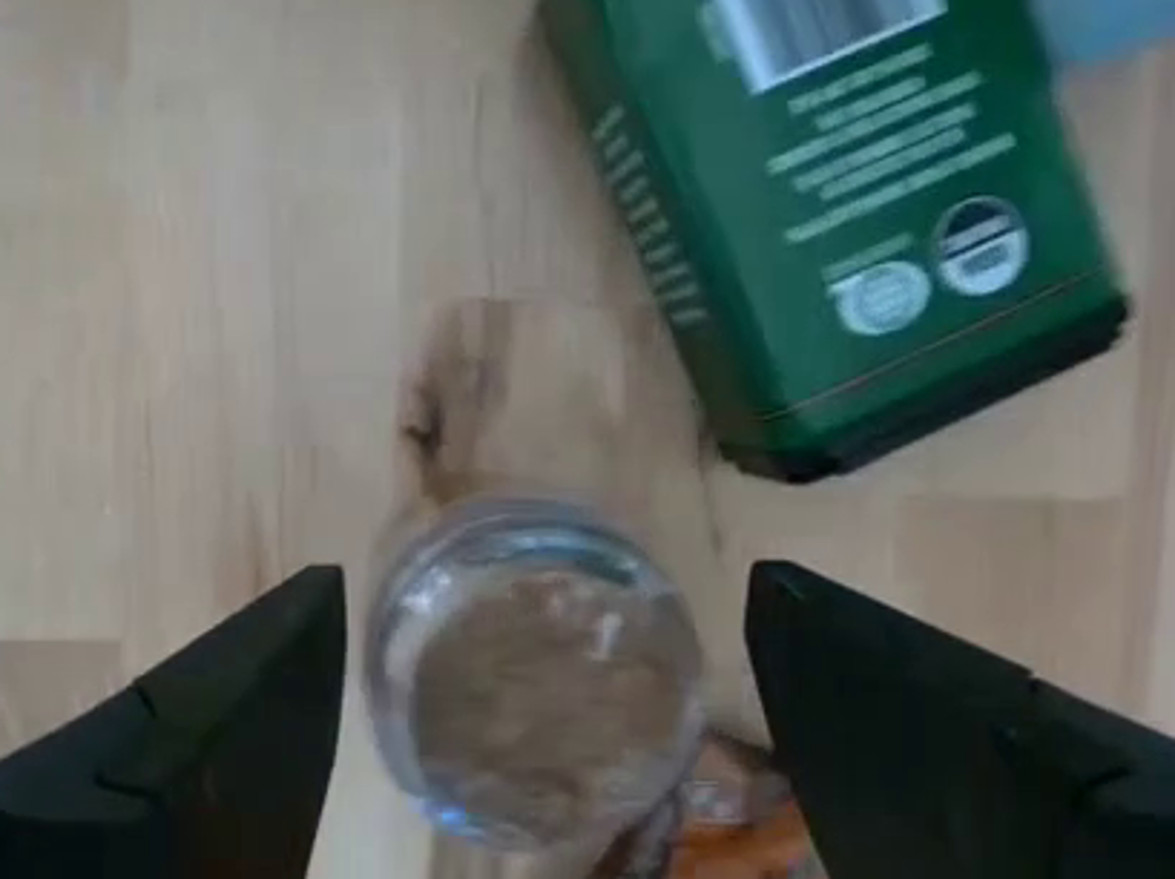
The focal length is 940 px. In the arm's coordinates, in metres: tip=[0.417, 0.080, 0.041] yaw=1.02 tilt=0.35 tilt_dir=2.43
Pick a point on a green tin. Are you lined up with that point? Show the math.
Green tin: at (840, 202)
Going straight down, the gripper lands at: (550, 612)
Offset right in the picture ~ 0.041 m
Offset up in the picture ~ 0.052 m
Picture right, in the arm's axes = (cos(yaw), sin(yaw)) = (cos(1.02), sin(1.02)) = (0.523, 0.852)
Picture up, in the arm's axes = (-sin(yaw), cos(yaw)) = (-0.852, 0.523)
Move = offset right * picture right + offset up * picture up = 0.041 * (0.523, 0.852) + 0.052 * (-0.852, 0.523) = (-0.023, 0.062) m
Goal = tip + move = (0.417, 0.080) + (-0.023, 0.062) = (0.394, 0.142) m
Distance to move = sqrt((-0.023)**2 + 0.062**2) = 0.066 m
Lined up (within 0.02 m)? 0.066 >= 0.02, so no
